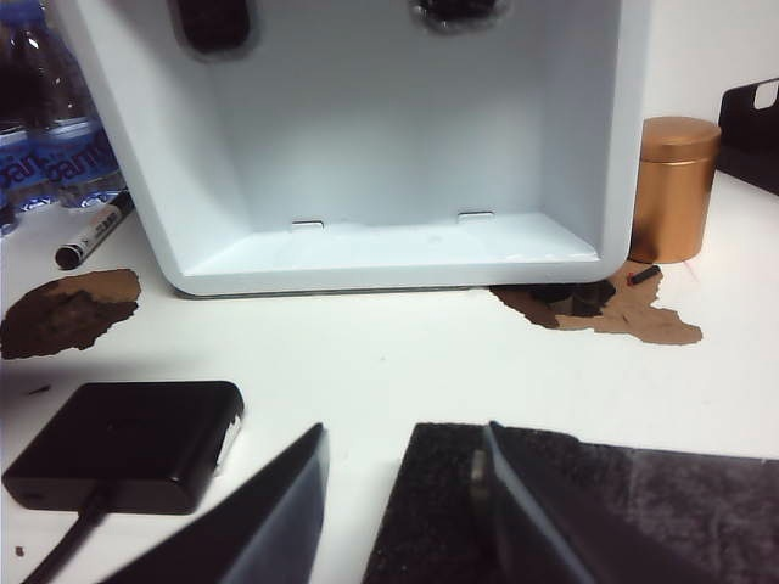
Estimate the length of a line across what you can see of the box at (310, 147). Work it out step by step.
Real size ≈ 24.1 cm
Endpoints: (115, 147), (638, 147)
Apparent size = 638 − 115 = 523 px
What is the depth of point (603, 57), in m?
0.214
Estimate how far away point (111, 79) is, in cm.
25.8
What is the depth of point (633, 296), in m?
0.276
